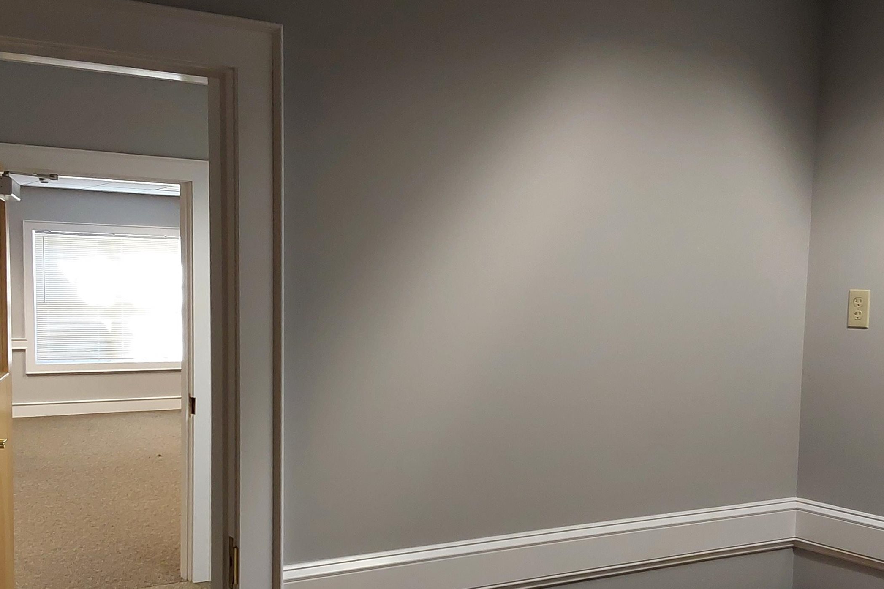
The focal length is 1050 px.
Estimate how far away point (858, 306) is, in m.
3.145
